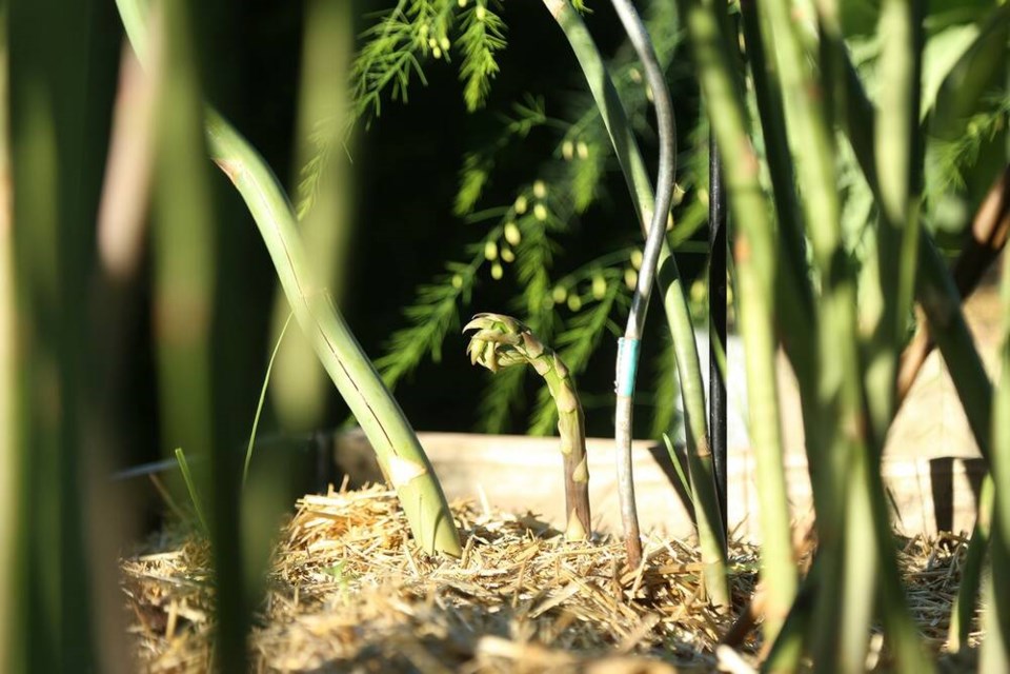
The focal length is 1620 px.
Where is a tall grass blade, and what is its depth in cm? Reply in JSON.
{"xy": [261, 400], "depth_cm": 82.0}
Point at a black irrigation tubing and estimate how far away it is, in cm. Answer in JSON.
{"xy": [718, 319], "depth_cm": 94.1}
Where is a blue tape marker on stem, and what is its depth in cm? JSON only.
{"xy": [627, 365], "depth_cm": 91.6}
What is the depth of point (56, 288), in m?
0.600
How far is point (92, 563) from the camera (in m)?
0.613
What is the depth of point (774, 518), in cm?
72.5
